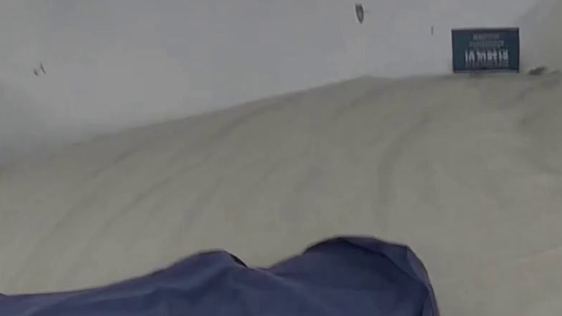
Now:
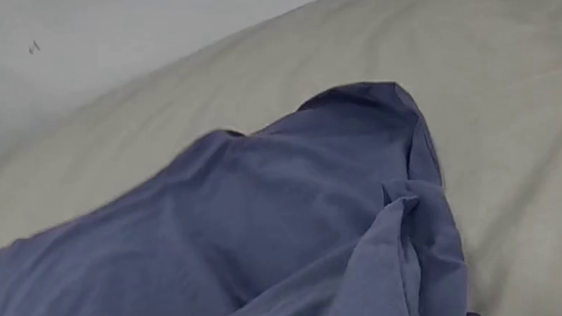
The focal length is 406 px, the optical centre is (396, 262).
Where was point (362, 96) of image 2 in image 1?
[372, 248]
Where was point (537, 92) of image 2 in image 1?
[553, 271]
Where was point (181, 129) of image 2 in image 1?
[173, 224]
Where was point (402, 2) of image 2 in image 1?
[417, 113]
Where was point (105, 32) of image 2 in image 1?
[111, 73]
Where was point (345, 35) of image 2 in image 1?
[356, 145]
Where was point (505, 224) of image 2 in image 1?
out of view
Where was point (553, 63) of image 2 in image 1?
out of view
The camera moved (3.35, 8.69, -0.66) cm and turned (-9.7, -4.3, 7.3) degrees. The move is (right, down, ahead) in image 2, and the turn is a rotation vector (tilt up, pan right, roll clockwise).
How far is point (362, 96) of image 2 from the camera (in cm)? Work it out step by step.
Same point in image 1: (372, 248)
Lens distortion: too large to triangulate
Depth by eye ≈ 34.5 cm
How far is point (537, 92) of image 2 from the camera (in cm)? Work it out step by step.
Same point in image 1: (553, 271)
Lens distortion: too large to triangulate
Depth by eye ≈ 34.1 cm
